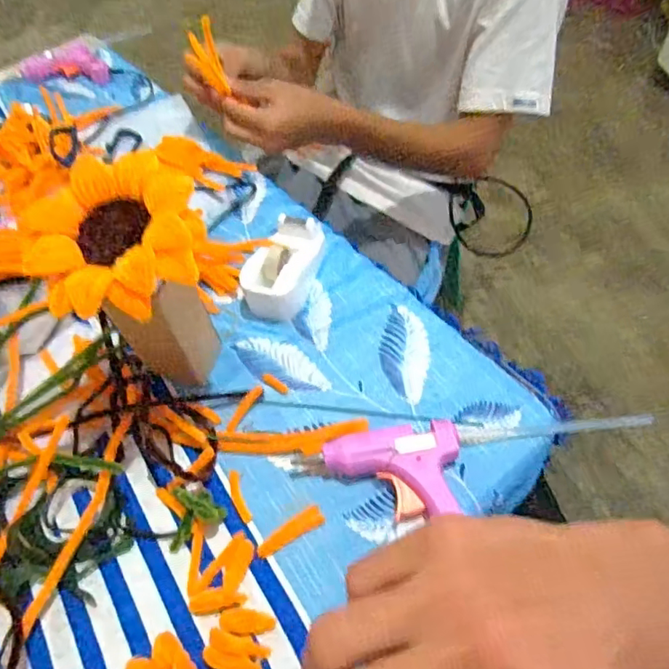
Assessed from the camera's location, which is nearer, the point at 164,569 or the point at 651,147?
the point at 164,569

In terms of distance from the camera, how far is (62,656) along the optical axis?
366 millimetres

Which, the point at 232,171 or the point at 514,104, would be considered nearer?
the point at 232,171

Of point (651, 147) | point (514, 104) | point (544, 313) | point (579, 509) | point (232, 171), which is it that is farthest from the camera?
point (651, 147)

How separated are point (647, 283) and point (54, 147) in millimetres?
1401

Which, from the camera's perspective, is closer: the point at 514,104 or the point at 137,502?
the point at 137,502

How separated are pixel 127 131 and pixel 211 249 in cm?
28.1

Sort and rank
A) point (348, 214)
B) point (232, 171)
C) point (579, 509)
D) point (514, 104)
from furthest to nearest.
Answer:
point (579, 509) → point (348, 214) → point (514, 104) → point (232, 171)

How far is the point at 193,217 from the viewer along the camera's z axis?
0.346m

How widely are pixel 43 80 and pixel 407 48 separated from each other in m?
0.528

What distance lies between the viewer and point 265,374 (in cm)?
47.2

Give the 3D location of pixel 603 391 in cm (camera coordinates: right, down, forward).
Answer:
(61.5, 13.1, 122.9)

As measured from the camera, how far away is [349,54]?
86.4cm

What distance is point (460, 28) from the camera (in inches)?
27.97

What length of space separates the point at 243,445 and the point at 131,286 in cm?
17.6

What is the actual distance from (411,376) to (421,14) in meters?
0.563

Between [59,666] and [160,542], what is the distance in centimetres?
9.6

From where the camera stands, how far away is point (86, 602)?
1.255ft

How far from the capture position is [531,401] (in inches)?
17.20

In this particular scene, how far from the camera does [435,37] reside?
0.744m

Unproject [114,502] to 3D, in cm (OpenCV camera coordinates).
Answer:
(-16.9, 13.0, 41.4)

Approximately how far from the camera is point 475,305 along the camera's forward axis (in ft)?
4.620

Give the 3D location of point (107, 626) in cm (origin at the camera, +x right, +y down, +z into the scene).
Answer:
(-15.8, 20.3, 37.3)
